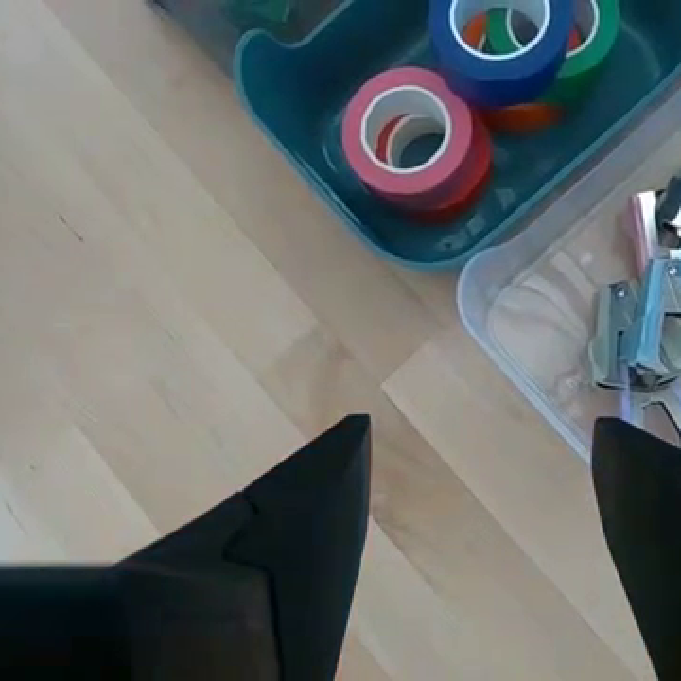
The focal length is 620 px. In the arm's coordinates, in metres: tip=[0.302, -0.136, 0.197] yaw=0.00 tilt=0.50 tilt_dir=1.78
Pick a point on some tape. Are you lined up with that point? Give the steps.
Tape: at (419, 139)
Where the gripper would land: (497, 427)
Error right in the picture ≈ -0.039 m
Error up in the picture ≈ 0.153 m
Picture right, in the arm's axes = (cos(yaw), sin(yaw)) = (cos(0.00), sin(0.00)) = (1.000, 0.000)
Picture up, in the arm's axes = (-sin(yaw), cos(yaw)) = (0.000, 1.000)
Move = error right · picture right + error up · picture up = -0.039 · (1.000, 0.000) + 0.153 · (0.000, 1.000) = (-0.039, 0.153) m
Target = tip + move = (0.302, -0.136) + (-0.039, 0.153) = (0.263, 0.017) m
Length of the move = √((-0.039)² + 0.153²) = 0.158 m
Lined up (within 0.02 m)? 0.158 ≥ 0.02, so no
